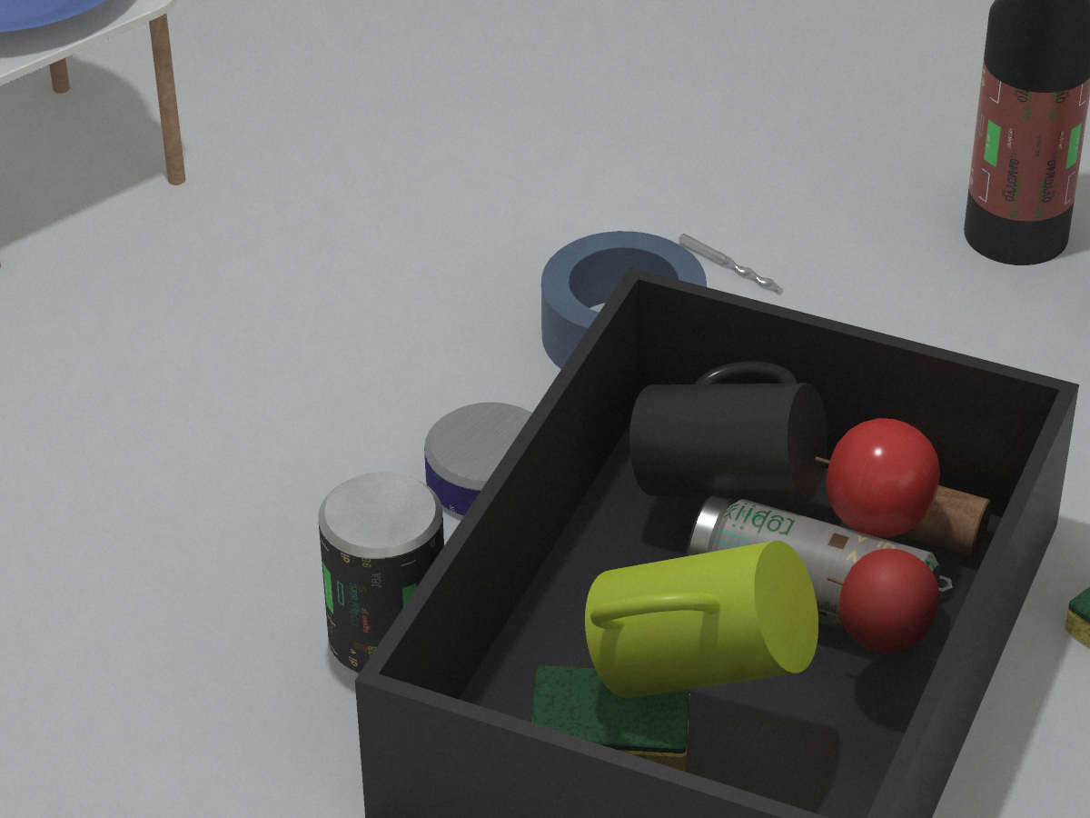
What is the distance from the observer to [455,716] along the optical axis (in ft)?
4.922

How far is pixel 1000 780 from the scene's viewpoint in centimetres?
161.7

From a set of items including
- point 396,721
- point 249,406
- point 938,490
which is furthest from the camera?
point 249,406

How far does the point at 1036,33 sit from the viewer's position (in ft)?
6.105

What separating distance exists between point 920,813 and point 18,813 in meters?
0.521

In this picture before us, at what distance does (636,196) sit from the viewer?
2.050 metres

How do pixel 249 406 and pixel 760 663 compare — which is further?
pixel 249 406

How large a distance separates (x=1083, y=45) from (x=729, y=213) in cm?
30.0

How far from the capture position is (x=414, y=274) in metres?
1.982

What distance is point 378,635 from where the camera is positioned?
165.3 cm

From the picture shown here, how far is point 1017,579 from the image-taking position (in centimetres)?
167.2

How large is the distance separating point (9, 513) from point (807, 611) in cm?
54.9

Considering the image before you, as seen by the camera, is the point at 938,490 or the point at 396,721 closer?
the point at 396,721

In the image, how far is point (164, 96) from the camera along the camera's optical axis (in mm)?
2013

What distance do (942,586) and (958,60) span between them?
59.8 centimetres

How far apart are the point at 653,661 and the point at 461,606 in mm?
130

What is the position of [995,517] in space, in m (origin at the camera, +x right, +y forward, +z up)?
(0.291, 1.782, -0.070)

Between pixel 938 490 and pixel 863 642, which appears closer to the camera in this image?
pixel 863 642

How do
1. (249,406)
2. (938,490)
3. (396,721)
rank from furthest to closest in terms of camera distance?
(249,406) > (938,490) > (396,721)

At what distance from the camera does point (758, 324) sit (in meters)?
1.765

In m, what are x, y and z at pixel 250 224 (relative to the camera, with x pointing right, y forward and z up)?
(-0.217, 2.028, 0.136)

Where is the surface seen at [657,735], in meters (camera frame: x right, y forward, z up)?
(0.065, 1.595, -0.189)

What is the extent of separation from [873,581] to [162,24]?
2.307 ft
